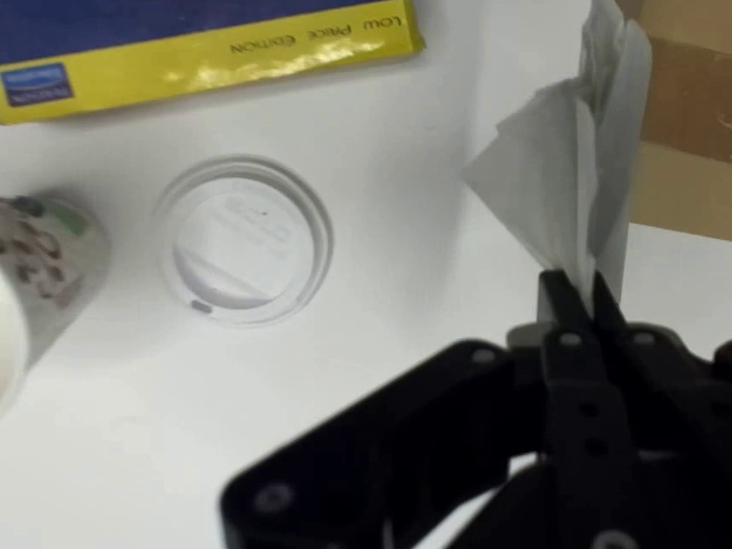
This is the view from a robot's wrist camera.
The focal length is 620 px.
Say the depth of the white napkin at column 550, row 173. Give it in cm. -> The white napkin at column 550, row 173 sits 16.6 cm from the camera.
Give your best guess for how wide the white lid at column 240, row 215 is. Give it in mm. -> The width across the white lid at column 240, row 215 works out to 83 mm.
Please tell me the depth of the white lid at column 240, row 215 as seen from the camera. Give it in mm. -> The distance from the camera to the white lid at column 240, row 215 is 312 mm.
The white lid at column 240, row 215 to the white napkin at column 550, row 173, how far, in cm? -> The distance from the white lid at column 240, row 215 to the white napkin at column 550, row 173 is 19.8 cm.
